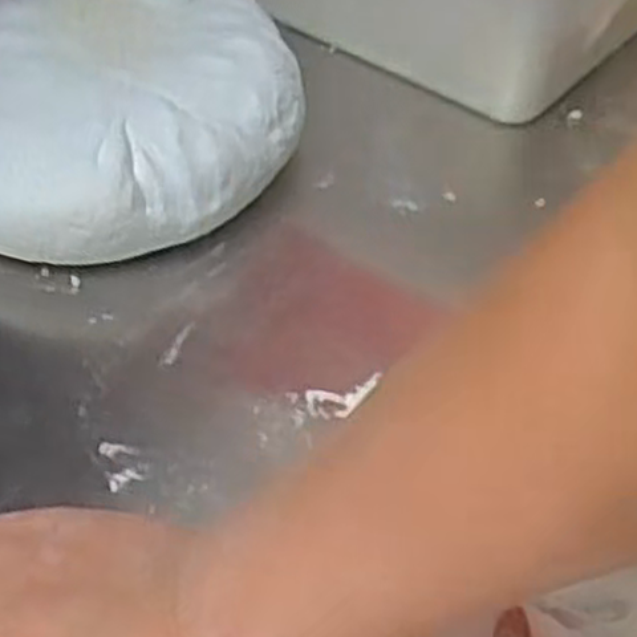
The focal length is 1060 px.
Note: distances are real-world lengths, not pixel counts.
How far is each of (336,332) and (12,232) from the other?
176 millimetres

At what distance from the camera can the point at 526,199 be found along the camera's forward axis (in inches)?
24.61

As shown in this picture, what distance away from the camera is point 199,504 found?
1.545ft

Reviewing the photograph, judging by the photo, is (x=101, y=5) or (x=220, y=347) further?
(x=101, y=5)

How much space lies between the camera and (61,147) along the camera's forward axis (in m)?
0.536

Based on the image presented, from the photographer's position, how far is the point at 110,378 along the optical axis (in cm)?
52.0

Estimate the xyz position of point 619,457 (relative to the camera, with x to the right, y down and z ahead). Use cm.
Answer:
(7.3, 3.4, 26.1)

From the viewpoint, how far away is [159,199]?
54.5cm

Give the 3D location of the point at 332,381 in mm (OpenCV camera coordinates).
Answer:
(7, 32, 528)

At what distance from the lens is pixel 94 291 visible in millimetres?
560

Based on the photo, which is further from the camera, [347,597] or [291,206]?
[291,206]

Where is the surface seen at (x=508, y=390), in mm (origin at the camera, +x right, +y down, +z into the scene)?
(47, 18, 267)

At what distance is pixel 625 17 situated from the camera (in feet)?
2.324

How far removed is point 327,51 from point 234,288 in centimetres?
22.3

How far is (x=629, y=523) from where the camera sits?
0.269 meters

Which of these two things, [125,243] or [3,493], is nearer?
[3,493]

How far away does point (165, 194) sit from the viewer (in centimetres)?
54.6

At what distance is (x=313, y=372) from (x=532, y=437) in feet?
0.888

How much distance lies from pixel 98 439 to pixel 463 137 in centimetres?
30.9

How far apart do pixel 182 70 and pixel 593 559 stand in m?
0.388

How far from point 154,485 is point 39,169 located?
17.6cm

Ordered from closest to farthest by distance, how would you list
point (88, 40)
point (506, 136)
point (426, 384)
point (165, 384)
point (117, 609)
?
point (426, 384), point (117, 609), point (165, 384), point (88, 40), point (506, 136)

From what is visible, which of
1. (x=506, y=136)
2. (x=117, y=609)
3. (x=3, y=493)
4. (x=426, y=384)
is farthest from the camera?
(x=506, y=136)
